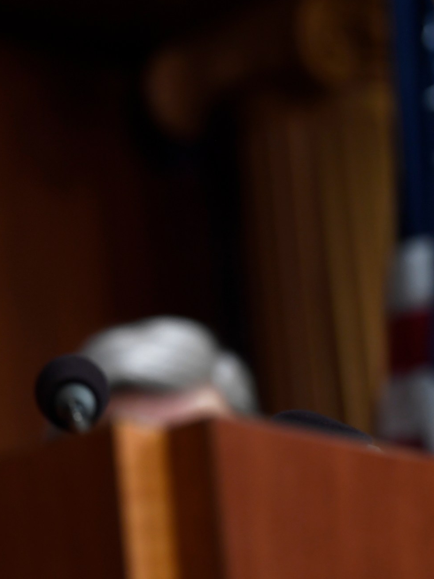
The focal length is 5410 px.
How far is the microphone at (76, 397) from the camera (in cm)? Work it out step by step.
Opposite edges: (72, 354), (72, 432)
Real size across the view ≈ 4.3 cm
Size in pixels = 432 - 354 = 78 px
Depth = focal length · real size / size in pixels = 5410 · 4.3 / 78 = 298.2 cm
